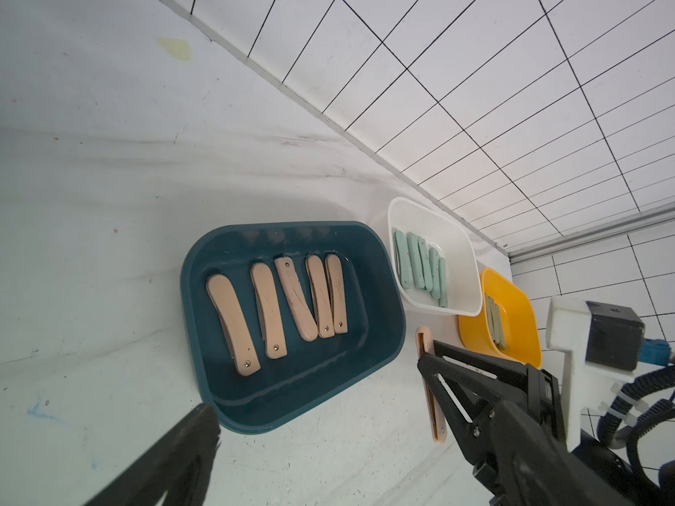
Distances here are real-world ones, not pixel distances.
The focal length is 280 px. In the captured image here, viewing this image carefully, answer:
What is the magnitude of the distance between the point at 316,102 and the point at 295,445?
0.469 m

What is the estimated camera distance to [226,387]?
0.274 m

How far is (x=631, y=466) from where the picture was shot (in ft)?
0.619

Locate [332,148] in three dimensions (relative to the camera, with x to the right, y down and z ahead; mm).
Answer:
(-7, -160, 468)

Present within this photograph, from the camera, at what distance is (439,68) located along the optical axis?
0.424 m

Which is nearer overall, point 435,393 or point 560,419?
point 560,419

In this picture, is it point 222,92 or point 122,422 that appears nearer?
point 122,422

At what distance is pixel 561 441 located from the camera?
0.188 metres

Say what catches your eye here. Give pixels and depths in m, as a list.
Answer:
- held knife [423, 339]: 0.263 m

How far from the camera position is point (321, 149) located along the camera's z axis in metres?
0.452

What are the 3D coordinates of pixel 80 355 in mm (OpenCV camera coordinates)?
(-194, 73, 223)

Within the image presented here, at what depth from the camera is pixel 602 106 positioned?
44.9cm

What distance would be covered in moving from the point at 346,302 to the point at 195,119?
0.278 m

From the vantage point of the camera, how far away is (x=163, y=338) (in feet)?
0.844

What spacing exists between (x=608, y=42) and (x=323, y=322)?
51.9 cm

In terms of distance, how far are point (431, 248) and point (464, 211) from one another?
0.233 m

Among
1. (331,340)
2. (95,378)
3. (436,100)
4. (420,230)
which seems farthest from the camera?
(420,230)

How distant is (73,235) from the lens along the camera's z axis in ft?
0.785
